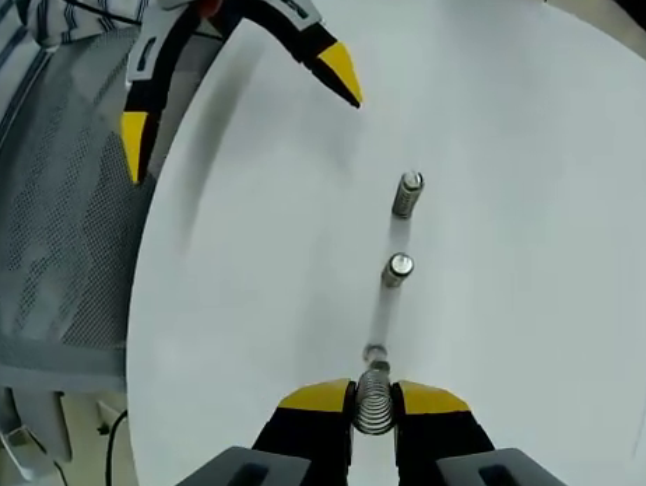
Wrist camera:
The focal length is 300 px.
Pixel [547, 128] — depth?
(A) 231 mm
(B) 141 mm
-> (A) 231 mm
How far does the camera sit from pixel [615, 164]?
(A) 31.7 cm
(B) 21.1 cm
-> (B) 21.1 cm
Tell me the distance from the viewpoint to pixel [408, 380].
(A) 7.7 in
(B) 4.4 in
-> (A) 7.7 in
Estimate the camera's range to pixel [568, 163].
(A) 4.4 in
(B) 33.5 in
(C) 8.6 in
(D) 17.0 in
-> (C) 8.6 in
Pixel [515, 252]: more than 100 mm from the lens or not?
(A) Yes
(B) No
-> (A) Yes
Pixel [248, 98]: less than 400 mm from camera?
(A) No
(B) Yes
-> (B) Yes
